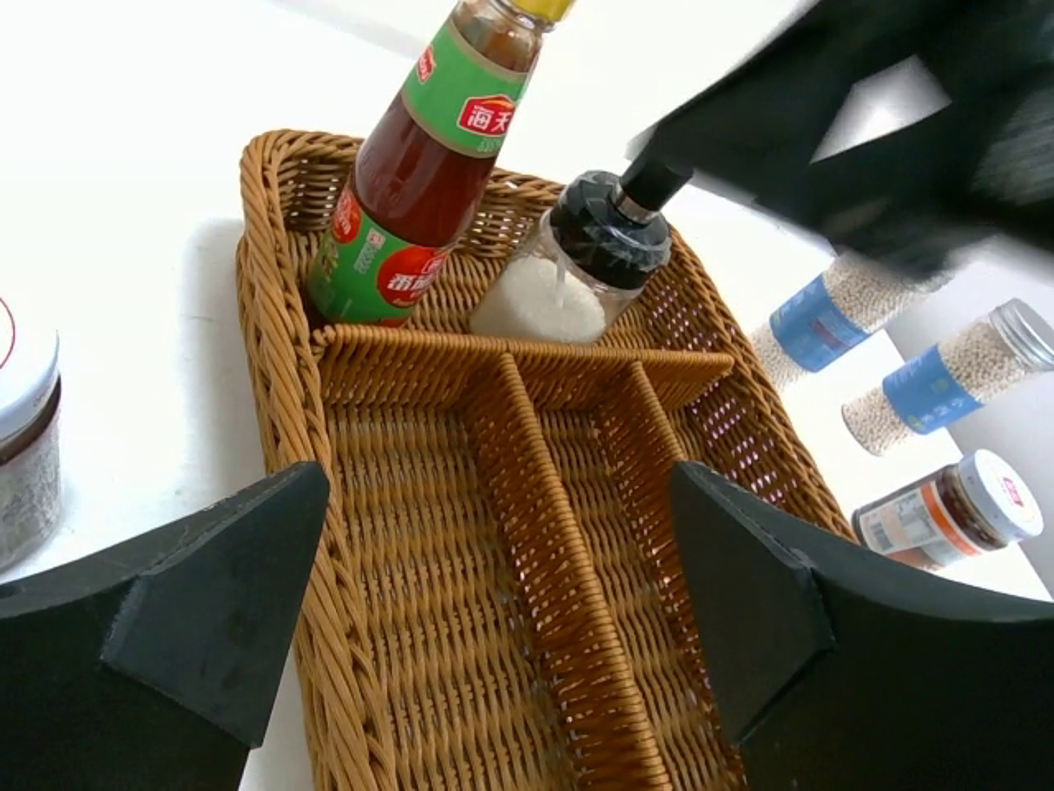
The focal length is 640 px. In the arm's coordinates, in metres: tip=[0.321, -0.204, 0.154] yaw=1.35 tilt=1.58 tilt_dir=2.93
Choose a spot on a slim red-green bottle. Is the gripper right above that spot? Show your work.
Slim red-green bottle: pixel (415, 185)
Going straight down, the gripper lands at: (323, 650)
Gap right in the image ≈ -0.025 m, after correcting for the viewing angle (in raw pixels, the point is right of the landing spot)
Gap up in the image ≈ 0.134 m
Image right, in the arm's axes = (cos(yaw), sin(yaw)) = (cos(1.35), sin(1.35)) = (0.219, 0.976)
Image up, in the arm's axes = (-sin(yaw), cos(yaw)) = (-0.976, 0.219)
Move = gap right · image right + gap up · image up = -0.025 · (0.219, 0.976) + 0.134 · (-0.976, 0.219) = (-0.136, 0.005) m
New position = tip + move = (0.321, -0.204) + (-0.136, 0.005) = (0.185, -0.199) m
Length of the move = √((-0.136)² + 0.005²) = 0.136 m
Lined up (within 0.02 m)? 0.136 ≥ 0.02, so no
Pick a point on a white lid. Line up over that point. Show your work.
White lid: pixel (997, 490)
Going straight down, the gripper lands at: (323, 650)
Gap right in the image ≈ 0.381 m
Gap up in the image ≈ 0.135 m
Image right, in the arm's axes = (cos(yaw), sin(yaw)) = (cos(1.35), sin(1.35)) = (0.219, 0.976)
Image up, in the arm's axes = (-sin(yaw), cos(yaw)) = (-0.976, 0.219)
Move = gap right · image right + gap up · image up = 0.381 · (0.219, 0.976) + 0.135 · (-0.976, 0.219) = (-0.048, 0.401) m
New position = tip + move = (0.321, -0.204) + (-0.048, 0.401) = (0.273, 0.197) m
Length of the move = √((-0.048)² + 0.401²) = 0.404 m
Lined up before moving (within 0.02 m)? 0.404 ≥ 0.02, so no
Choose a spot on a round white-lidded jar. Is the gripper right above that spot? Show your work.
Round white-lidded jar: pixel (30, 388)
Going straight down, the gripper lands at: (323, 650)
Gap right in the image ≈ -0.103 m
Gap up in the image ≈ 0.019 m
Image right, in the arm's axes = (cos(yaw), sin(yaw)) = (cos(1.35), sin(1.35)) = (0.219, 0.976)
Image up, in the arm's axes = (-sin(yaw), cos(yaw)) = (-0.976, 0.219)
Move = gap right · image right + gap up · image up = -0.103 · (0.219, 0.976) + 0.019 · (-0.976, 0.219) = (-0.041, -0.096) m
New position = tip + move = (0.321, -0.204) + (-0.041, -0.096) = (0.280, -0.300) m
Length of the move = √((-0.041)² + (-0.096)²) = 0.104 m
Lined up (within 0.02 m)? 0.104 ≥ 0.02, so no
